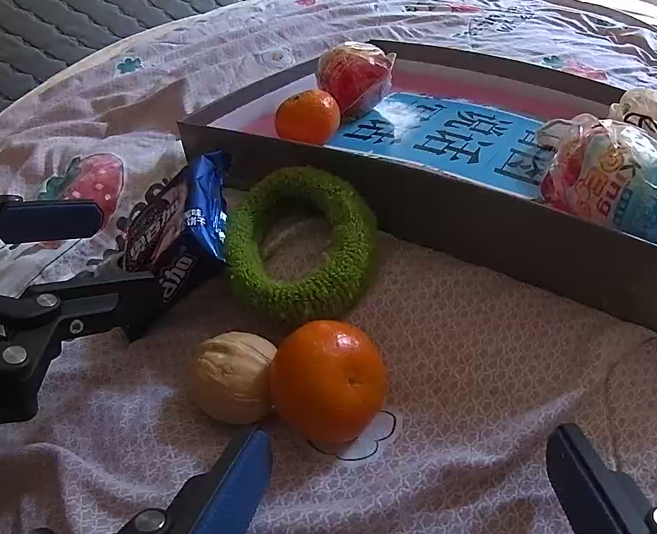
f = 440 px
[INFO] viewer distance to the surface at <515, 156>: 0.235 m
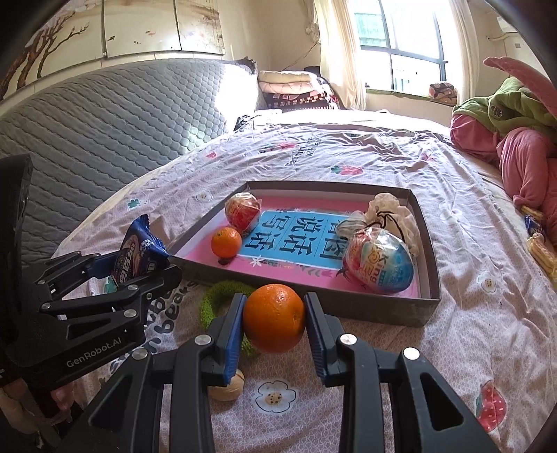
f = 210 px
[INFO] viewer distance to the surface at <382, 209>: 0.219 m
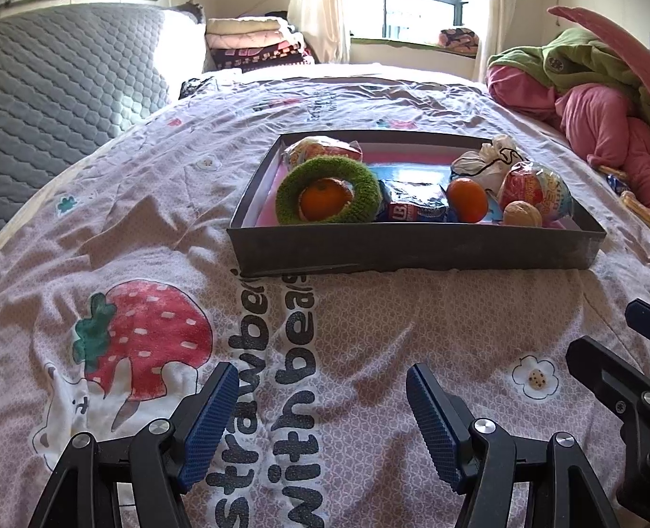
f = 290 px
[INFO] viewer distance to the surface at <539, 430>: 0.102 m
